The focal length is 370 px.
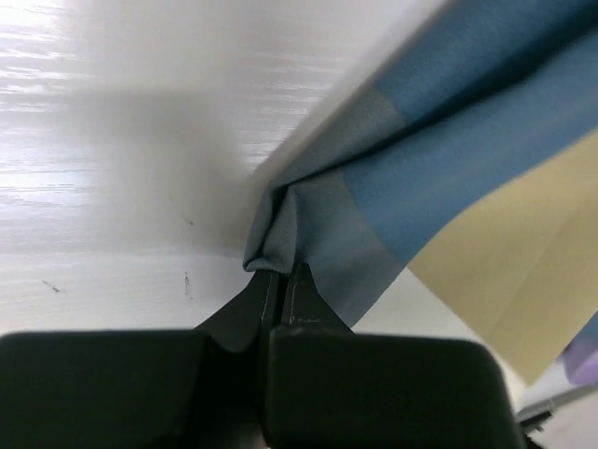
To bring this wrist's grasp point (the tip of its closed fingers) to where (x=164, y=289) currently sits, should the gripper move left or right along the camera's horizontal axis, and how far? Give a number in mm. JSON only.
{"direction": "left", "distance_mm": 45}

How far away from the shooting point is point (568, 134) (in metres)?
0.153

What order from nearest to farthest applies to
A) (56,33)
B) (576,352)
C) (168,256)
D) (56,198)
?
1. (56,33)
2. (56,198)
3. (168,256)
4. (576,352)

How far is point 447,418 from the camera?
3.0cm

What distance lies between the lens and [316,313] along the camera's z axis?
9.0 centimetres

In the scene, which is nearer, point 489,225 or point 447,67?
point 447,67

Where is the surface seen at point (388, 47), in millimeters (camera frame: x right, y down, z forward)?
(27, -55, 111)

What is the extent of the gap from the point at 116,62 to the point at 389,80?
0.260 ft

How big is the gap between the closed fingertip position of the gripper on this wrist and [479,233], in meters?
0.107

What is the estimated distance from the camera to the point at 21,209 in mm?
102

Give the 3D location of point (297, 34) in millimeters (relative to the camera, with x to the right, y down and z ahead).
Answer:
(0, -53, 99)

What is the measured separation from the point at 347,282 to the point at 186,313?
7.3 cm

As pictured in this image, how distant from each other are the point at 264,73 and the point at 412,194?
0.074 meters

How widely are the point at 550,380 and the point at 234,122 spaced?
1.964 ft

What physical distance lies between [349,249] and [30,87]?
0.119 metres

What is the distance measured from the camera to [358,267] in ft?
0.553

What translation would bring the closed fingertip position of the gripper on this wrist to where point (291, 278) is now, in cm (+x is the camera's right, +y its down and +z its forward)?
(0.4, 0.0, -2.9)

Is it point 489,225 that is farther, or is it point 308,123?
point 489,225

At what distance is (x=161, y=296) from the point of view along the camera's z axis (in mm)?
141

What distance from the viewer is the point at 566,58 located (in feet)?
0.402

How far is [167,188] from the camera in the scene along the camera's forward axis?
11.4 cm

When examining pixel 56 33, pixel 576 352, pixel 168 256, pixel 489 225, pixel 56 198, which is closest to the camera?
pixel 56 33

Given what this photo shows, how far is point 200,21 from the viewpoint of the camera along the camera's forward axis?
0.089m

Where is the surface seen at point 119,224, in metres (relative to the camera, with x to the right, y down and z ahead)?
(-0.057, -0.001, 0.116)

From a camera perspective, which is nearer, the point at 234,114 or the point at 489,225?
the point at 234,114

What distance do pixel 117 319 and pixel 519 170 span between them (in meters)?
0.180

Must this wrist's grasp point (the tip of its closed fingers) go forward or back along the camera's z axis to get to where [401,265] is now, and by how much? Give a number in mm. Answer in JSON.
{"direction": "forward", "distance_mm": 35}
